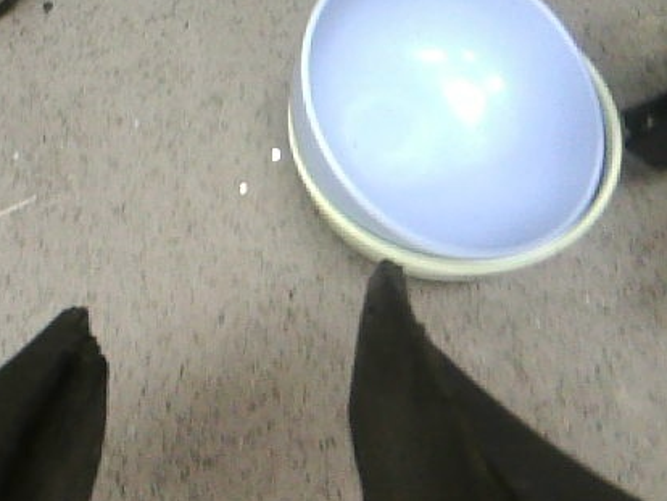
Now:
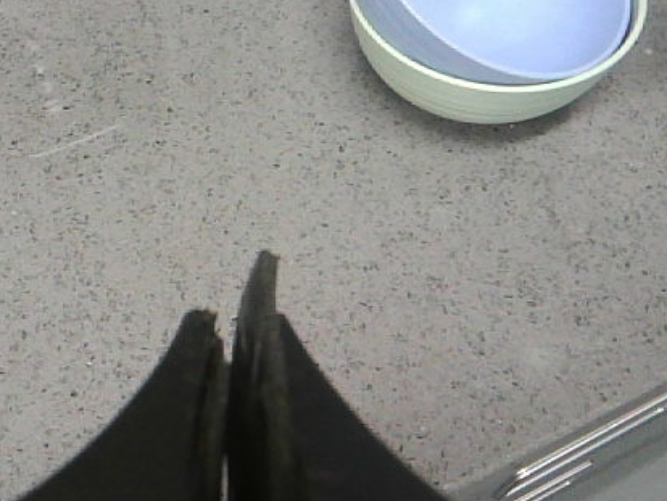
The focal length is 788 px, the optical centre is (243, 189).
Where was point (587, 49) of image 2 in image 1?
[554, 193]
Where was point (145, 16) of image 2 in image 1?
[68, 133]
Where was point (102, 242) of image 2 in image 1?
hidden
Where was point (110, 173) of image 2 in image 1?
hidden
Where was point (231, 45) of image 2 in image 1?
[165, 167]
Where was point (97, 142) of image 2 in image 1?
[21, 302]
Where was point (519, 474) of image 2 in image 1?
out of view
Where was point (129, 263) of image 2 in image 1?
hidden
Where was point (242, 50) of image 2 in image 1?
[178, 173]
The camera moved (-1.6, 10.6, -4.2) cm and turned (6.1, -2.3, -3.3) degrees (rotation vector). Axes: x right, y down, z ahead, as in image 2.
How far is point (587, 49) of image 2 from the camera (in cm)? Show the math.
Match in image 1: (554, 193)
Lens distortion: small
With the camera's turn undone = (554, 193) rotated by (-6.1, 2.3, 3.3) degrees = (590, 297)
Shift in y = 297 - 49 = 248 px
Pixels from centre = 297 - 189 = 108 px
Depth = (focal length × move down - pixels from centre × move ahead) / shift = (788 × 10.6 - 108 × (-4.2)) / 248 = (8352.8 - (-453.6)) / 248 = 8806.4 / 248 = 35.5 cm
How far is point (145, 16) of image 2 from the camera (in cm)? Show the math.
Match in image 1: (68, 133)
Lens distortion: small
With the camera's turn undone = (68, 133) rotated by (-6.1, 2.3, 3.3) degrees = (102, 208)
Shift in y = 208 - 16 = 192 px
Pixels from centre = 208 - 189 = 19 px
Depth = (focal length × move down - pixels from centre × move ahead) / shift = (788 × 10.6 - 19 × (-4.2)) / 192 = (8352.8 - (-79.8)) / 192 = 8432.6 / 192 = 43.9 cm
